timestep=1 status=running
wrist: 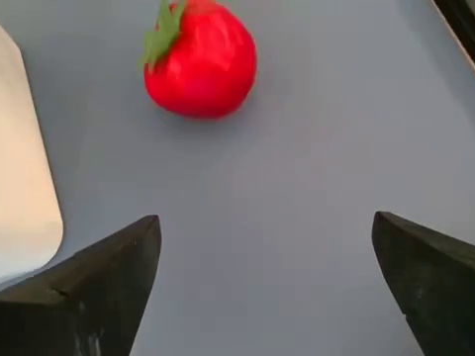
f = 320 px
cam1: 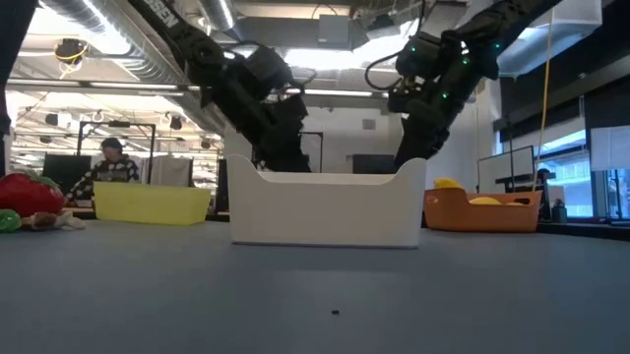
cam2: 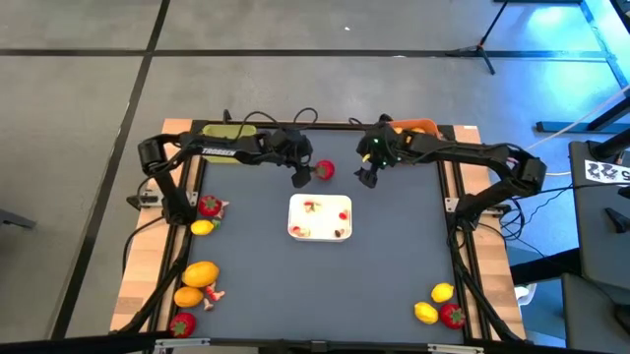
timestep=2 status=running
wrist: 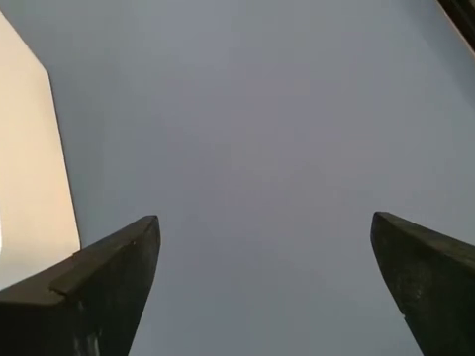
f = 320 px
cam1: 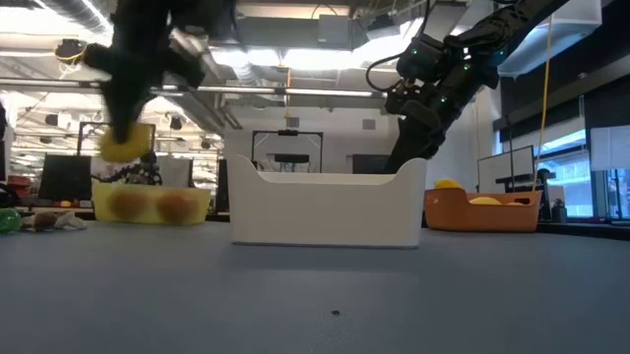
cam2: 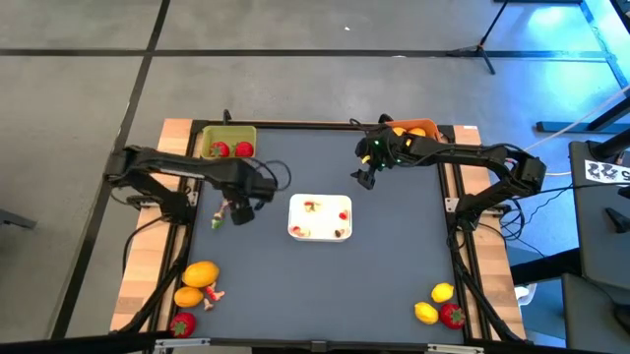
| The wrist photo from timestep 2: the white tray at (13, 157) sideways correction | Left 117 millimetres. |
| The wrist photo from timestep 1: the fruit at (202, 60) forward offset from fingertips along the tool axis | 83 millimetres. |
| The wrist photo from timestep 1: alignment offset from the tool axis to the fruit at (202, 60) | Left 26 millimetres, up 54 millimetres. |
